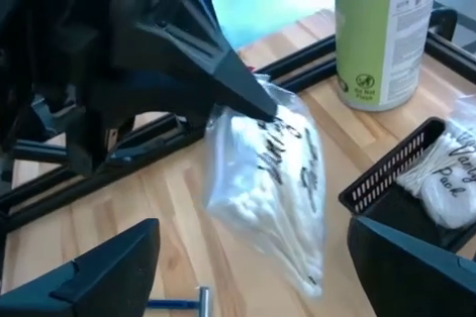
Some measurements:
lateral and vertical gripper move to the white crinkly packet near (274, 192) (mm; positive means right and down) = [6, -6]
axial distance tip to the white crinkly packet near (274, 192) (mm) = 23
